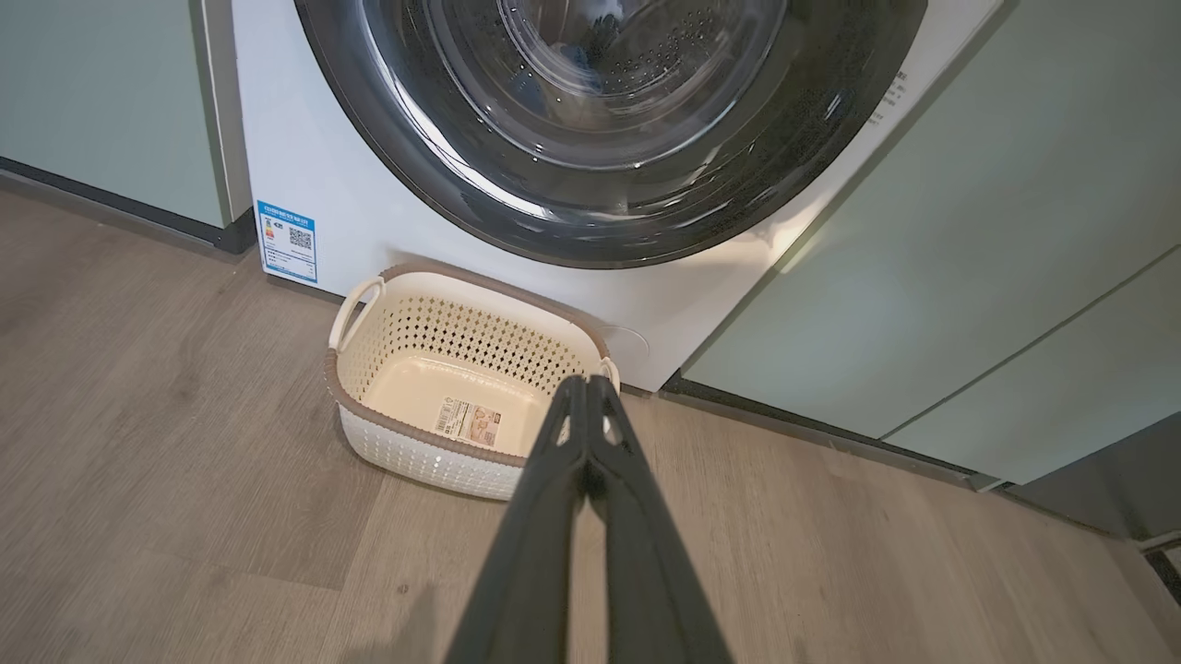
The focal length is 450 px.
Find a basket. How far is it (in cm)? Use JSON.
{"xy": [457, 351], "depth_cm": 63.7}
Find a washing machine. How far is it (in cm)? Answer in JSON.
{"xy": [592, 148], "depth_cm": 44.9}
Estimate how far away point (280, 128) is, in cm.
44.9
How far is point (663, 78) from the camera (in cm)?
40.4
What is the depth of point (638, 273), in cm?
54.9
